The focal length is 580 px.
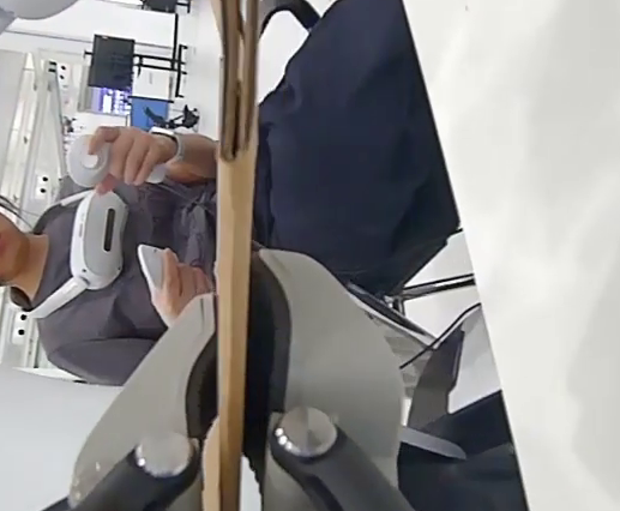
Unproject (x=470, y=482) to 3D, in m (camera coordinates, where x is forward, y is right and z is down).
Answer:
(0.760, 0.213, 0.301)

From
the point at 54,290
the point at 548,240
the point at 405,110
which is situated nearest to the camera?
the point at 548,240

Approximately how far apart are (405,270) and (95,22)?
17.987 ft

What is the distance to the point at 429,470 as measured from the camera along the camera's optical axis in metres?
0.73

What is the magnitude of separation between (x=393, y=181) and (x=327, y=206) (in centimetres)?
8.3

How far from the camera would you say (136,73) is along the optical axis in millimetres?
5109

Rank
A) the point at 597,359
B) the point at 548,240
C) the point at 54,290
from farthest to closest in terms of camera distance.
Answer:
the point at 54,290
the point at 548,240
the point at 597,359

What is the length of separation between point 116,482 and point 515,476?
797mm

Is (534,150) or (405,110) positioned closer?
(534,150)

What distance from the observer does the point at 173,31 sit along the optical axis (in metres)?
5.42

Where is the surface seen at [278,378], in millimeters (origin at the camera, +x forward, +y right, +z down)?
(100, -6, 21)

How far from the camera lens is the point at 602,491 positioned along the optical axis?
27.1 cm

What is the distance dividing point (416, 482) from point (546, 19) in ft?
1.81

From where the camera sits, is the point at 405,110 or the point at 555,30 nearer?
the point at 555,30

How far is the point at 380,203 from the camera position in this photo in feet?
2.29

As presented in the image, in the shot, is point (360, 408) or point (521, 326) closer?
point (360, 408)

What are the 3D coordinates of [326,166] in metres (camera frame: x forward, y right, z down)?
(0.669, 0.016, -0.105)

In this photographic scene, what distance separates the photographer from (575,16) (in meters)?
0.31

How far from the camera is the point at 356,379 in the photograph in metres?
0.10

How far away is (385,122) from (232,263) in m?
0.59

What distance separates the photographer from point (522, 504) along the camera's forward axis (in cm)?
73.8

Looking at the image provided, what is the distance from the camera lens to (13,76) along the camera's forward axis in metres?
5.16

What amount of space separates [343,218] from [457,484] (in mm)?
383
